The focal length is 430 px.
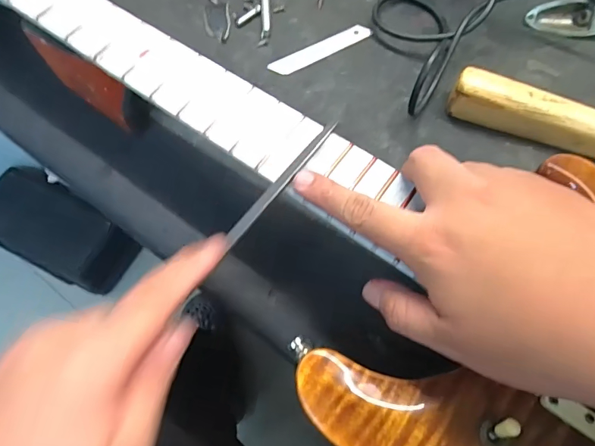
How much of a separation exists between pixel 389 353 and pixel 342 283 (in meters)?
0.057

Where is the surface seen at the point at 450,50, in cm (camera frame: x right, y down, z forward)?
(13.4, -15.1, 36.9)

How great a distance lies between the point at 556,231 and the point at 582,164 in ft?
0.448

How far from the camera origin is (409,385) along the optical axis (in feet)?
0.775

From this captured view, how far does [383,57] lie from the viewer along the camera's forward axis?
0.397 m

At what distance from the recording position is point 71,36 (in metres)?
0.314

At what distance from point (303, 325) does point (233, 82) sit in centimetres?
17.9

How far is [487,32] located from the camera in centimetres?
40.6

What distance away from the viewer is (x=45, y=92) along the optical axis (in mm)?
369

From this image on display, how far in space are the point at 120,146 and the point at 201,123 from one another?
0.102 m

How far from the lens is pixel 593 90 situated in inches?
14.73

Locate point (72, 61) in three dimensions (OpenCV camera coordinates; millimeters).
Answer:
(-172, -124, 335)

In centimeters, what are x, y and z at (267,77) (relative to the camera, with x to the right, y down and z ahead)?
(-2.6, -13.3, 39.1)

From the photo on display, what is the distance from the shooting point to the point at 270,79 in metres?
0.390

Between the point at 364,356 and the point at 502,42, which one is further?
the point at 502,42

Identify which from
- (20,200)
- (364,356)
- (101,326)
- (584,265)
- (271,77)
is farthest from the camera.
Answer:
(20,200)

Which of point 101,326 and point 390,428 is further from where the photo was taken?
point 390,428

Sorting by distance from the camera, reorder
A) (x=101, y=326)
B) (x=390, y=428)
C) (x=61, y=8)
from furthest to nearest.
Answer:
1. (x=61, y=8)
2. (x=390, y=428)
3. (x=101, y=326)

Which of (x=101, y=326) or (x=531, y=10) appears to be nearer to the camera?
(x=101, y=326)

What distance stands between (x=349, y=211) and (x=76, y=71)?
25.0 centimetres

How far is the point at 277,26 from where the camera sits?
41.5cm

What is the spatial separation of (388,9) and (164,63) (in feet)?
0.770

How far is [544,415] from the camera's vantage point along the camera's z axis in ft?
0.723
